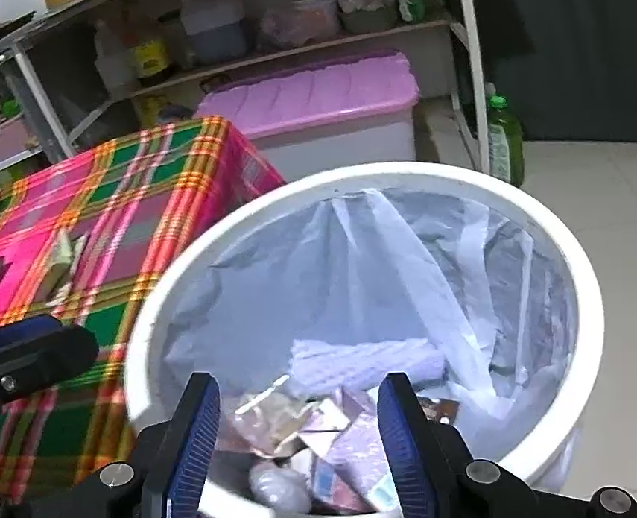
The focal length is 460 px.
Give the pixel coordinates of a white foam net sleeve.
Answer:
[366,361]

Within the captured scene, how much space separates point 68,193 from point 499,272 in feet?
1.422

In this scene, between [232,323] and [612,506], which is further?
[232,323]

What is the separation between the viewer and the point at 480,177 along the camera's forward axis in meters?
0.270

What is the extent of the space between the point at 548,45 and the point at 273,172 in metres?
0.953

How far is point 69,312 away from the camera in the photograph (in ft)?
0.931

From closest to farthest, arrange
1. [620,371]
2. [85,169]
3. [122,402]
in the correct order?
[122,402], [85,169], [620,371]

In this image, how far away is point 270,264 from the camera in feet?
1.034

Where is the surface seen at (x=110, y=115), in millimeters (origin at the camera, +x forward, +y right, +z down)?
(1247, -626, -443)

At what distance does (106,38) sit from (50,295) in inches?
42.87

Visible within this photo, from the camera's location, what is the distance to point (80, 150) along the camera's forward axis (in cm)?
108.5

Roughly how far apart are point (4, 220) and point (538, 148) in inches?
49.57

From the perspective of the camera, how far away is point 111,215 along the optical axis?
1.229ft

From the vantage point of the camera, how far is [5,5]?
1107mm

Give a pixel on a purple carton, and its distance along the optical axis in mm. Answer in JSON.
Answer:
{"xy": [351, 450], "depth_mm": 213}

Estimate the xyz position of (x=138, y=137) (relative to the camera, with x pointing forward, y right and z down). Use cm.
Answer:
(48.6, -20.4, -14.1)

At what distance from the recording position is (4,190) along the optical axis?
51.6cm

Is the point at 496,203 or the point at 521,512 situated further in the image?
the point at 496,203

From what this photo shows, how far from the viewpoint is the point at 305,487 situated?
0.729 feet
